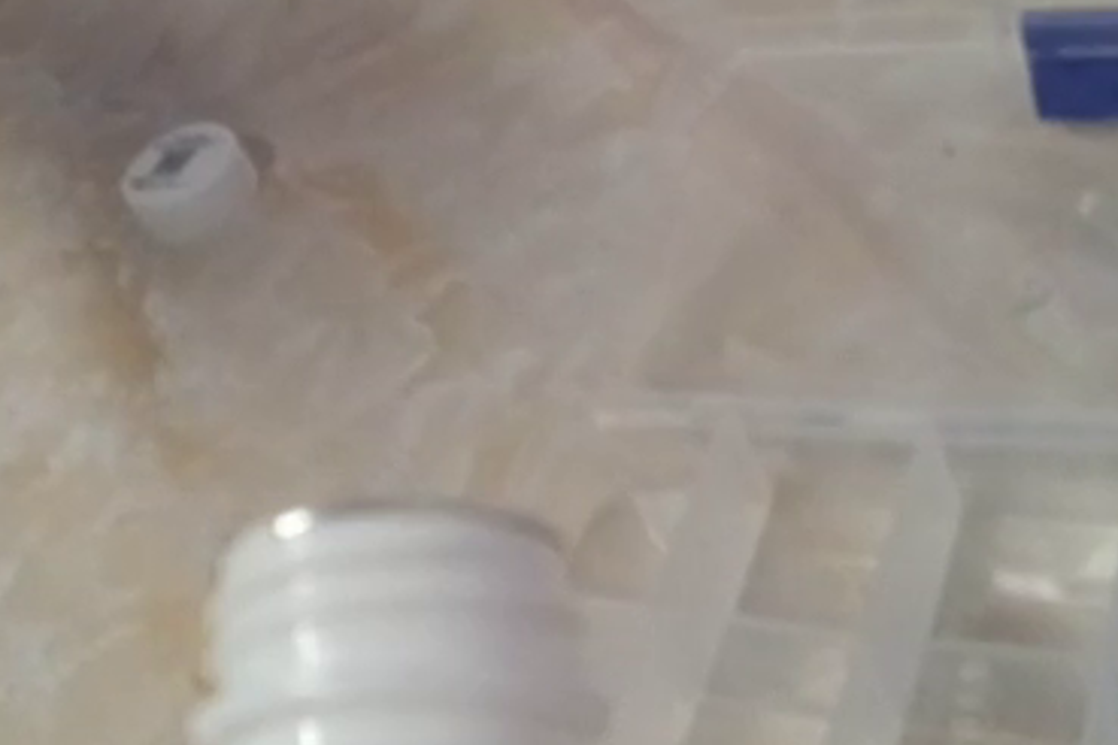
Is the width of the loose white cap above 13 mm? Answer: Yep
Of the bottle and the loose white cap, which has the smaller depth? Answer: The bottle
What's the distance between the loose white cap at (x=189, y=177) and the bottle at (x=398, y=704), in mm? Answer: 225 mm
